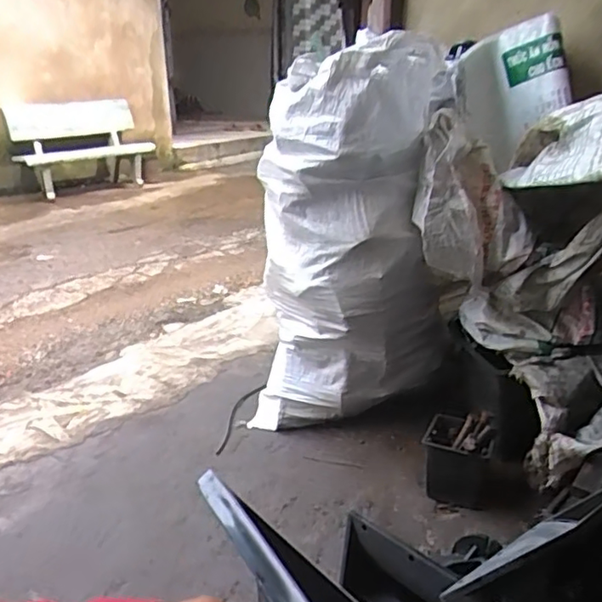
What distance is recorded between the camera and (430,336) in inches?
58.59

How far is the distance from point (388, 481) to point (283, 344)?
0.406m

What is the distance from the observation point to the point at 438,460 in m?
1.306

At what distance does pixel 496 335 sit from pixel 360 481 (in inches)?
16.97

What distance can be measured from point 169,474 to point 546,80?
4.417 feet

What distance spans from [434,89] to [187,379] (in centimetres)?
105.0

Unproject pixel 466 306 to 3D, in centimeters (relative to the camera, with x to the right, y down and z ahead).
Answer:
(36.9, 1.2, 136.5)

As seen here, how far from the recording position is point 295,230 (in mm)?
1367

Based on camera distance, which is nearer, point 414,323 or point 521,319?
point 521,319

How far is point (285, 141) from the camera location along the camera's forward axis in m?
1.347

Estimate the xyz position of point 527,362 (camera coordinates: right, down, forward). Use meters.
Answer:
(0.480, 0.131, 1.297)

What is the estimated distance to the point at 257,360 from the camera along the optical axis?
73.24 inches

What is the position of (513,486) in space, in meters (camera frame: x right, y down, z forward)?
(0.440, 0.386, 1.270)

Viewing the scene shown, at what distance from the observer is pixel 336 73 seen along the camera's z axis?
50.52 inches

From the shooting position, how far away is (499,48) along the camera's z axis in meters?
1.671

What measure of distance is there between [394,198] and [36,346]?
5.500 feet

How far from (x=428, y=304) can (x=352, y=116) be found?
47.1cm

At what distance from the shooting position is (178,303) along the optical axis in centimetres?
277.7

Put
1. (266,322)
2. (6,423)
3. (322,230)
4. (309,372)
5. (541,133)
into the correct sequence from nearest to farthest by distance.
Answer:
(541,133) → (322,230) → (309,372) → (6,423) → (266,322)

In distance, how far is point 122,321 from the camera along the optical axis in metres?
2.517

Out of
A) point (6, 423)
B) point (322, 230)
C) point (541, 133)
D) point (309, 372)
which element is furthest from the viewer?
point (6, 423)

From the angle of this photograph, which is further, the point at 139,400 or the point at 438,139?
the point at 139,400

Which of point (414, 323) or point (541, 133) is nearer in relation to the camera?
point (541, 133)
